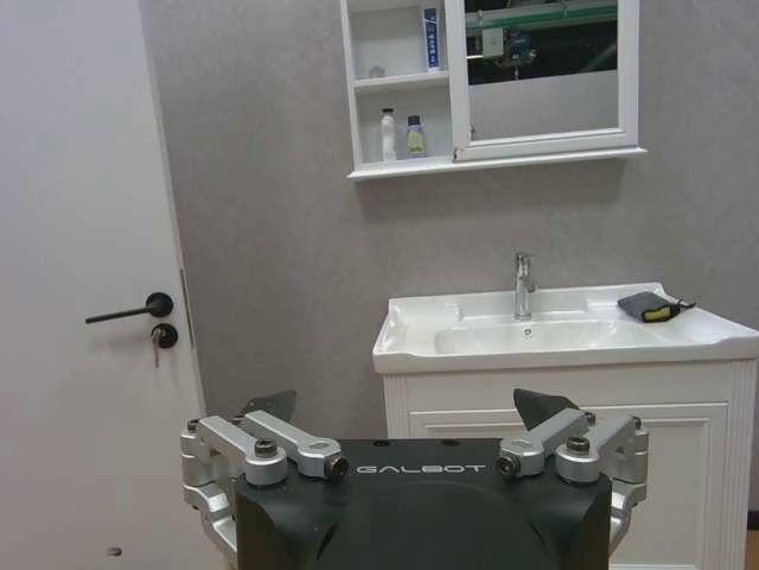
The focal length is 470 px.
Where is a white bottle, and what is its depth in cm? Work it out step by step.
Location: (389, 135)
Opposite edges: (387, 108), (389, 160)
Apparent size = √((389 - 387)² + (160 - 108)²) = 52 px
True size ≈ 14.5 cm
Distance from the camera = focal length × true size / apparent size = 470 × 14.5 / 52 = 131.1 cm
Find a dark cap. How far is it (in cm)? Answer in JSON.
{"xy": [414, 121], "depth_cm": 130.2}
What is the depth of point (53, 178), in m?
0.89
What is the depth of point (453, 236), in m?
1.40
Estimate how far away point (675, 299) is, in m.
1.25
